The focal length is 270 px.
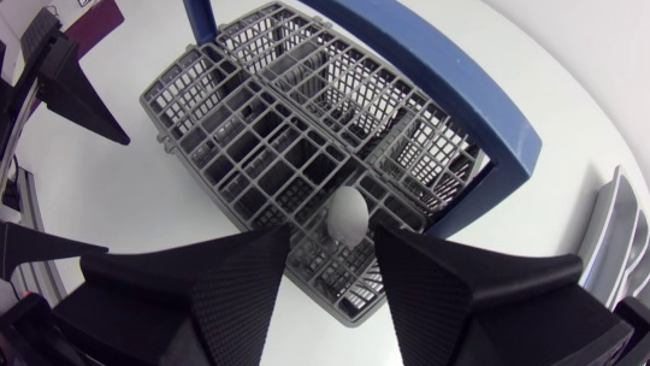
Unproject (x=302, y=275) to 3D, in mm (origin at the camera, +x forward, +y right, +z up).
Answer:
(136, -12, -48)

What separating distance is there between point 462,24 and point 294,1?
0.29 m

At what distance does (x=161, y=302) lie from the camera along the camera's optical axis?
4.9 centimetres

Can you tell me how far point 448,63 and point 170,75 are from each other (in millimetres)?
200

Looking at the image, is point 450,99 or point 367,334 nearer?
point 450,99

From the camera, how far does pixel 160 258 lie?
6.6 centimetres

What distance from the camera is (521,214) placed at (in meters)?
0.27

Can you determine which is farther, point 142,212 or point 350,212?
point 142,212

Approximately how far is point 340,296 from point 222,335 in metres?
0.08

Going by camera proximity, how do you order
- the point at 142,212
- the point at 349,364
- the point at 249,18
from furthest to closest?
the point at 142,212 > the point at 349,364 > the point at 249,18

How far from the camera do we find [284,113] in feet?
0.55

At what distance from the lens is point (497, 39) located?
36.9cm

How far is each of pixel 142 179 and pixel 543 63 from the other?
67.5 cm

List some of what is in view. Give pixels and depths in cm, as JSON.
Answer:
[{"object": "silver spoon bowl", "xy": [347, 211], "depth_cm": 13.8}, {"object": "basket", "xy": [287, 124], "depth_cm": 16.3}]

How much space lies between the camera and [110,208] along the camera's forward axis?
259mm

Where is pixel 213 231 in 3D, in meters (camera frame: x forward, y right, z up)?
(0.258, -0.112, -0.051)

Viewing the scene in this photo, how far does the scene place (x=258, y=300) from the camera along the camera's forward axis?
9.7cm

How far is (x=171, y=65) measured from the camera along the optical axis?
17.7 centimetres
